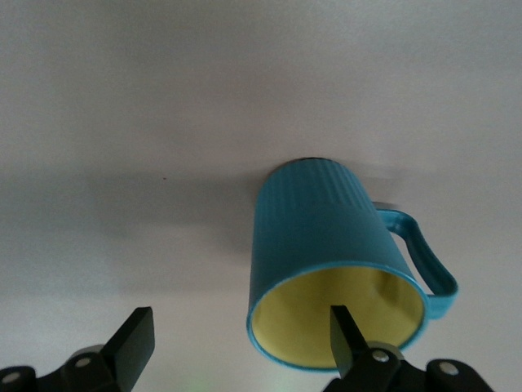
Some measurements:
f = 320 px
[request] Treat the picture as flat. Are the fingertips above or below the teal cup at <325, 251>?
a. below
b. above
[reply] a
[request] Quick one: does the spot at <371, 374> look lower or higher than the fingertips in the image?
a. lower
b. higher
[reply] a
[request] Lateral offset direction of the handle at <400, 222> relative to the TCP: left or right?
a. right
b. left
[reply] a
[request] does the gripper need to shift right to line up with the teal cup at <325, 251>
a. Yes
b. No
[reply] a
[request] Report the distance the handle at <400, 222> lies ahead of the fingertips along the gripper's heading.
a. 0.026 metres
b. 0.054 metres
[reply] b
